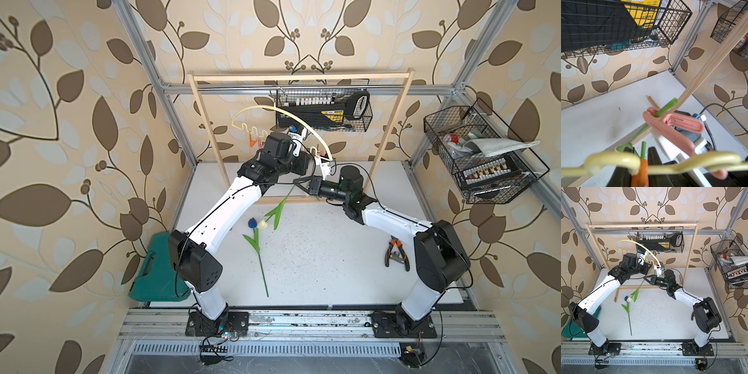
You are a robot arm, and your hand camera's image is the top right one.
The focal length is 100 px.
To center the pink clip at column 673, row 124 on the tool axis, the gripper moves 4 centimetres to the right and 0 centimetres up.
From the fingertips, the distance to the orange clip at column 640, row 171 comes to 3 centimetres.
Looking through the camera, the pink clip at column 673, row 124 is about 12 centimetres away.
